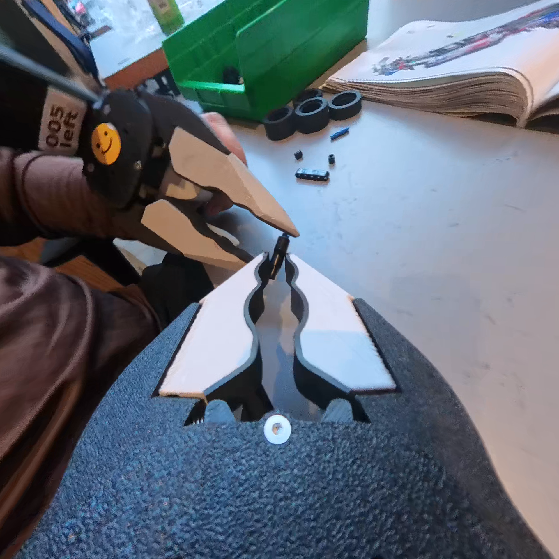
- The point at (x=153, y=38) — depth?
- 0.560 meters
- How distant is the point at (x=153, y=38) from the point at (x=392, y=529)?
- 0.869 meters
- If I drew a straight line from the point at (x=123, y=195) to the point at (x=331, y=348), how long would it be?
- 0.176 meters
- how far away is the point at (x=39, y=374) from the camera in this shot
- 0.184 meters
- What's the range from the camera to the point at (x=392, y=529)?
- 0.039 meters
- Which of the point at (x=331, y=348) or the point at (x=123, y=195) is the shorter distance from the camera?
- the point at (x=331, y=348)
